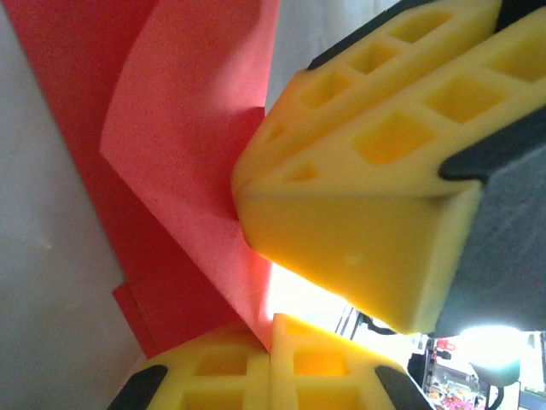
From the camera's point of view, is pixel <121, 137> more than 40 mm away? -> yes
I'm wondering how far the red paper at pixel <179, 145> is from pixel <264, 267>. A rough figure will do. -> ~35 mm
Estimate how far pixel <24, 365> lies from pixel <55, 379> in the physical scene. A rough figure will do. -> ~8 mm
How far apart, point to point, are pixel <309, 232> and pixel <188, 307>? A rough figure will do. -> ~48 mm
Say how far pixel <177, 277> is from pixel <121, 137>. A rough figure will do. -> ~37 mm
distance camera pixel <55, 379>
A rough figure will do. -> ~67 mm
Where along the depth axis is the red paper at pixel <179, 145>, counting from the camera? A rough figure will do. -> ~75 mm
